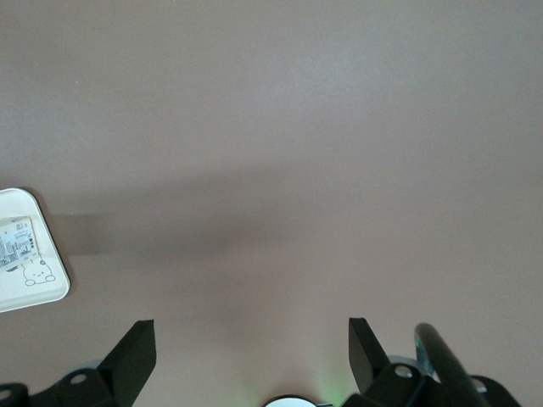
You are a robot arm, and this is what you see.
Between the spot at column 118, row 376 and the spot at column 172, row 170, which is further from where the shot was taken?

The spot at column 172, row 170

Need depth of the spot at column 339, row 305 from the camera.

61.5cm

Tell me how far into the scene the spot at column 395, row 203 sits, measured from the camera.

56.5cm

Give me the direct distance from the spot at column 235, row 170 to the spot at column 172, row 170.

10.7cm

